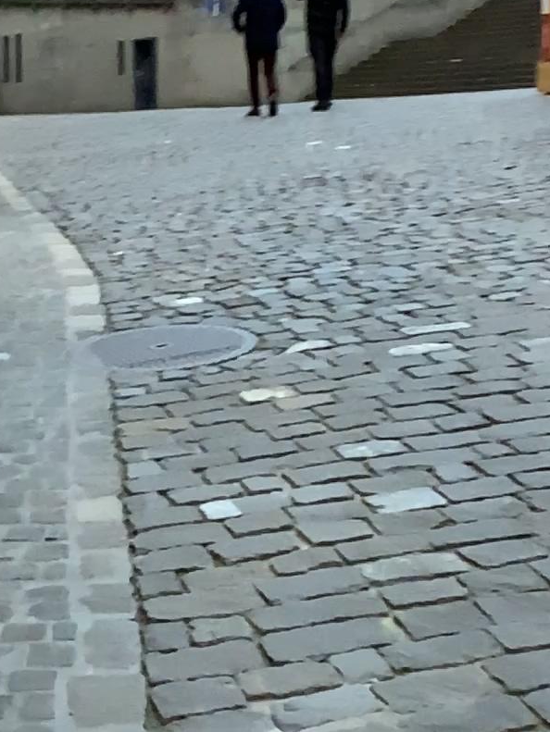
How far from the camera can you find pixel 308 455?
4144 millimetres

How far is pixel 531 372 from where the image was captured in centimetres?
487

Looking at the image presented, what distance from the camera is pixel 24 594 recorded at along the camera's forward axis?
3.22 meters

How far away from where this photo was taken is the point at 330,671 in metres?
2.86

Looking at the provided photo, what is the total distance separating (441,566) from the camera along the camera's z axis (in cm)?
334
